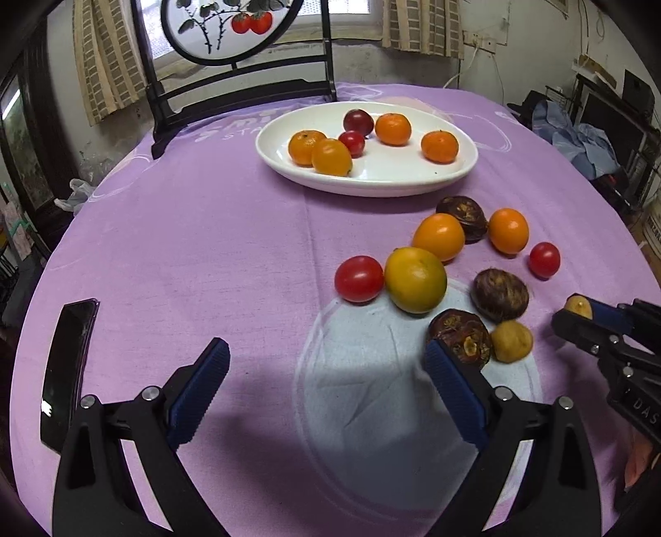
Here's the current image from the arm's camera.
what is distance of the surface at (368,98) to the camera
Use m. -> Approximately 0.402 meters
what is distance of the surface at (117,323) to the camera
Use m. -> Approximately 0.155 meters
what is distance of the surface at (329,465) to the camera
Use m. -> Approximately 0.102 meters
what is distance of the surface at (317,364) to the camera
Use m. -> Approximately 0.137 meters
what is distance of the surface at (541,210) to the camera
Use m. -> Approximately 0.202 meters
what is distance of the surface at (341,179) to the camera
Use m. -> Approximately 0.182 meters
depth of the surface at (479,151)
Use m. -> Approximately 0.271 meters
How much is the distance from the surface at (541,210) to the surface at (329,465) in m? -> Approximately 0.308 meters
